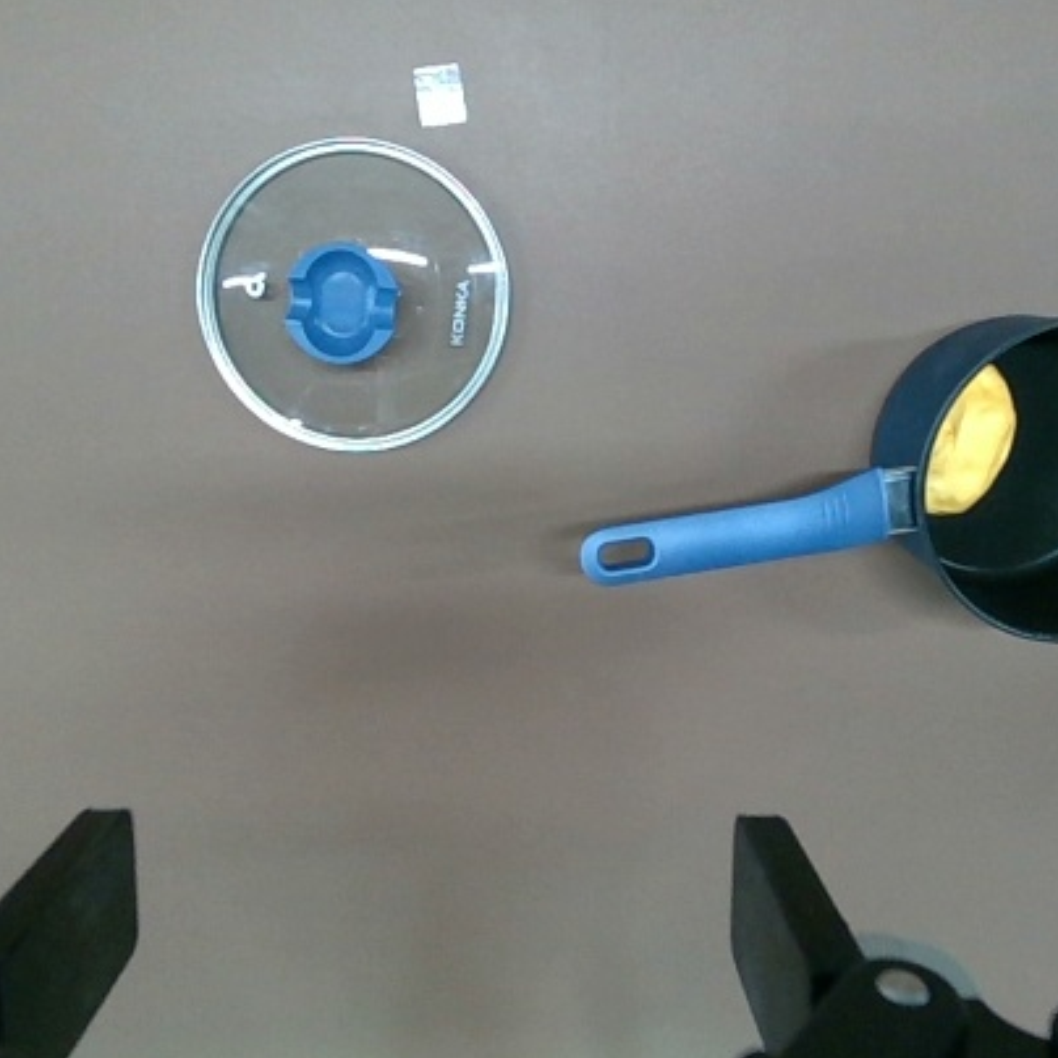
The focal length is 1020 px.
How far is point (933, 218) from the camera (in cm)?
56.5
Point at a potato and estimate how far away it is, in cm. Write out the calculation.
Location: (975, 436)
Edge pixels: (937, 515), (1004, 381)
Size in pixels = √((1004 − 937)² + (515 − 381)²) = 150 px
Physical size ≈ 8.2 cm
Depth = focal length × physical size ÷ size in pixels = 1020 × 8.2 ÷ 150 = 55.8 cm
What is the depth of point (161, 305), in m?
0.565
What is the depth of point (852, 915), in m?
0.640
